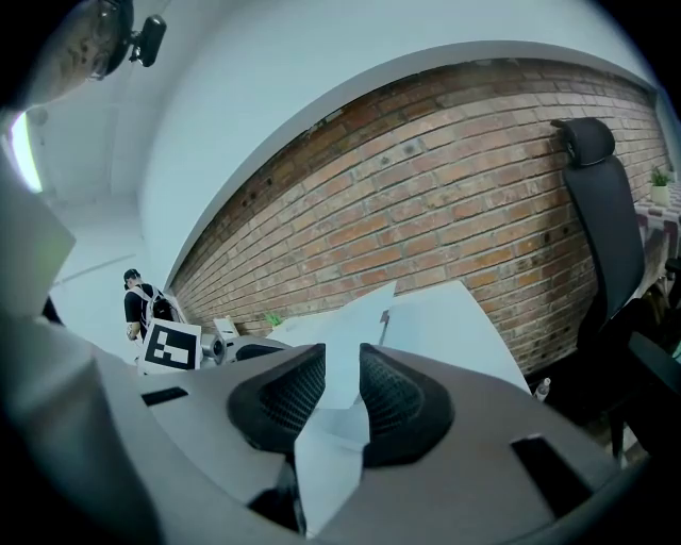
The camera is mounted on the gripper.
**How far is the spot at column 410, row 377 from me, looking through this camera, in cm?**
Roughly 6.5 cm from the viewpoint.

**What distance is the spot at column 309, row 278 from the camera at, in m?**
About 0.679 m.

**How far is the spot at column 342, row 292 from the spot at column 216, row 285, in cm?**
About 100.5 cm.

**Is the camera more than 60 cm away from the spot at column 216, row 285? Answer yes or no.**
Yes

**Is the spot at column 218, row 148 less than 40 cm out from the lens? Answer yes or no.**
No

